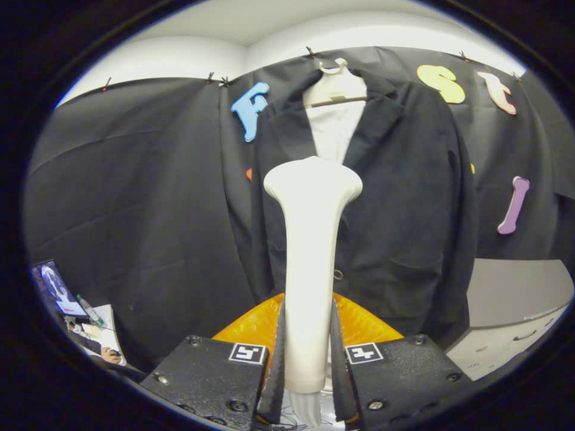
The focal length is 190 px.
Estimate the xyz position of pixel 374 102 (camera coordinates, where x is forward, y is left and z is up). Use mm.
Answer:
(237, -134, 216)

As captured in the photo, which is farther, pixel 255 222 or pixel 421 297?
pixel 255 222

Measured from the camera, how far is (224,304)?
39.23 inches

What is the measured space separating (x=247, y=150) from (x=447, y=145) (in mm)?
904

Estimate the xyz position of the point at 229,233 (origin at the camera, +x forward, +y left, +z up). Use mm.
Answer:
(1029, 324, -113)

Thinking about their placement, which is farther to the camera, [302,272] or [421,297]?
[421,297]

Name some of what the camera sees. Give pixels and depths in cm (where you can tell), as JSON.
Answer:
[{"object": "garment steamer", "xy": [311, 251], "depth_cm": 12.7}, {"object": "pale hanger", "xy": [336, 87]}, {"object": "white shirt", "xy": [336, 129], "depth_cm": 29.6}, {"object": "black cloth wall", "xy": [126, 197]}, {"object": "button", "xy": [337, 274]}, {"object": "jacket", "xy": [401, 204], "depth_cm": 25.7}]

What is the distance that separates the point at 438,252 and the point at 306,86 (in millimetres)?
434

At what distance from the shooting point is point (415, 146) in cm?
23.5

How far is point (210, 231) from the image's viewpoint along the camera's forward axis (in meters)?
0.947

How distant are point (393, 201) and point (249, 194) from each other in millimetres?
775

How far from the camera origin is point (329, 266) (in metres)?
0.124

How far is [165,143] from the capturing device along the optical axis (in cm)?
71.1

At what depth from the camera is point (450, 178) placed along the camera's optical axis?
0.219 m

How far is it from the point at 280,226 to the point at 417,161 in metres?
0.291

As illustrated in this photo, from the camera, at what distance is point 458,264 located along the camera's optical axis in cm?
22.3

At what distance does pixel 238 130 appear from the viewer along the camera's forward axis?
3.111 feet

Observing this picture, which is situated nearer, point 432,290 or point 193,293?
point 432,290
